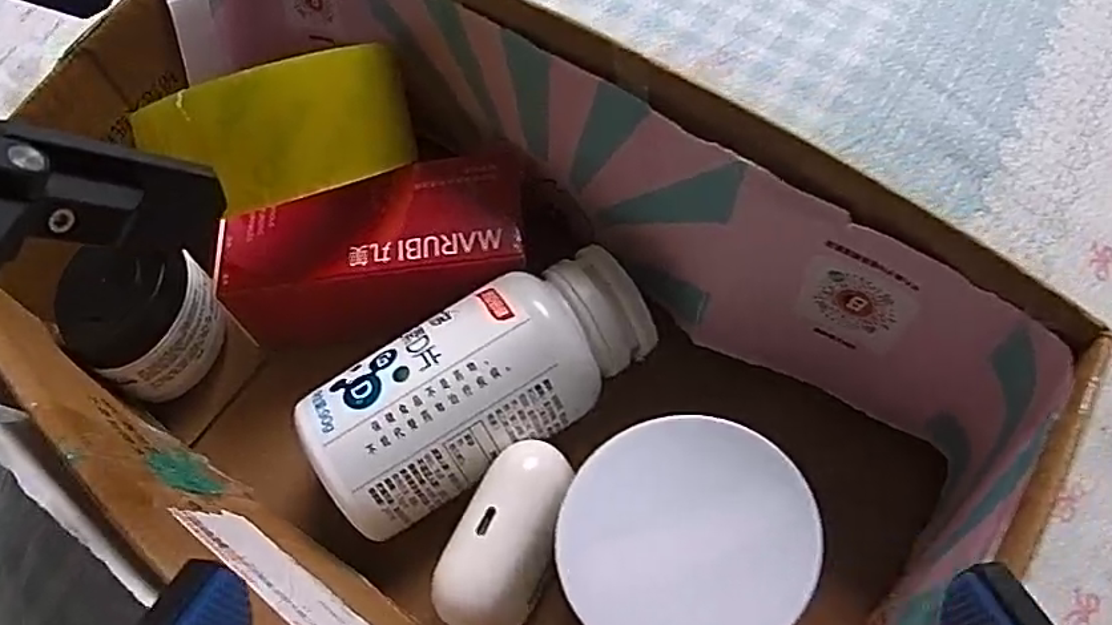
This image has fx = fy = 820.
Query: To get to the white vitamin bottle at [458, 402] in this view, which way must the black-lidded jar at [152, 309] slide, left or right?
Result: Right
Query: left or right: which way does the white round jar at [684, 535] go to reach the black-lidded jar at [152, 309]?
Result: Left
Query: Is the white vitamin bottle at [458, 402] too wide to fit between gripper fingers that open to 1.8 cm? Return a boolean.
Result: True
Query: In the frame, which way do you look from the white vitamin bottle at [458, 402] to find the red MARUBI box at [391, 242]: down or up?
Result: Up
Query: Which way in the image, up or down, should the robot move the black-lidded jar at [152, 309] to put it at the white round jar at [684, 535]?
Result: Down
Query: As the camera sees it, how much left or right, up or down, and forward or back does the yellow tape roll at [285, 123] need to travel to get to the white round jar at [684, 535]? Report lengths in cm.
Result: 11.5 cm to the right, 11.4 cm down, 2.3 cm back
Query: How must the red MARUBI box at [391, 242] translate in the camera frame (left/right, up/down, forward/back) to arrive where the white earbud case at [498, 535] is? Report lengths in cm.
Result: 3.7 cm to the right, 8.1 cm down, 3.6 cm back
